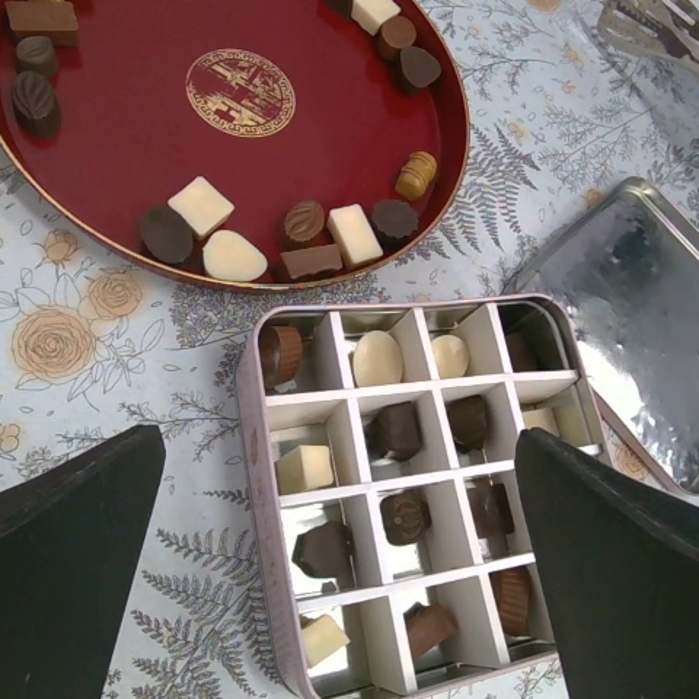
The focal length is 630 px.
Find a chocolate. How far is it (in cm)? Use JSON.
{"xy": [38, 112], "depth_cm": 33.7}
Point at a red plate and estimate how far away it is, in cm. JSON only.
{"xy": [307, 130], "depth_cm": 40.6}
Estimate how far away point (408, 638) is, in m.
0.288
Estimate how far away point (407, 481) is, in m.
0.293
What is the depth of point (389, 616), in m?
0.273
